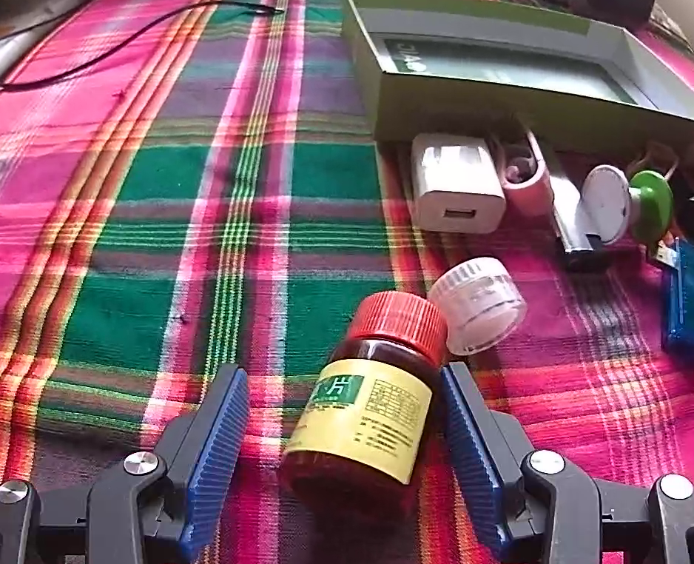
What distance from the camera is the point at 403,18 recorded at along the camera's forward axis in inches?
11.15

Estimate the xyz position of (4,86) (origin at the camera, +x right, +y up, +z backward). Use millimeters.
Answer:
(-245, 136, -235)

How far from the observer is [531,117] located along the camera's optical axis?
197mm

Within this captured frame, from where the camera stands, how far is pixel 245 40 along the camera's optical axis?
0.28 metres

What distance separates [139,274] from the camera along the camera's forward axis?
0.497 ft

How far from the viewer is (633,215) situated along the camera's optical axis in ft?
0.53

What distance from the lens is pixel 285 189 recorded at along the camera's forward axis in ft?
0.59

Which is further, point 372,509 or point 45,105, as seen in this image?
point 45,105

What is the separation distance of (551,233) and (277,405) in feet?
0.43

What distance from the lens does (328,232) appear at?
0.556 feet

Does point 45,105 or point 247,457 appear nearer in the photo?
point 247,457

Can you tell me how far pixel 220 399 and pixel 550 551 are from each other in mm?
75

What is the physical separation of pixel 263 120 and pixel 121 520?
194 mm

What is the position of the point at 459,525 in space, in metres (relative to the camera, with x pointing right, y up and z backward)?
(0.030, -0.065, -0.107)

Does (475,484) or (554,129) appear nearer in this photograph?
(475,484)

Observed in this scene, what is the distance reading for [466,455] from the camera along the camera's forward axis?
8.9cm

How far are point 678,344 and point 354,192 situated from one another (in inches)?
5.70

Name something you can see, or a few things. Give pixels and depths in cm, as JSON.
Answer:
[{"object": "brown pill bottle", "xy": [368, 413], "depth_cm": 9.4}, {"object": "white charger", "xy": [457, 183], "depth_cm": 16.1}, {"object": "white round jar", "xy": [479, 303], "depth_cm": 12.5}, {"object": "pink case", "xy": [527, 172], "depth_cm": 17.8}]
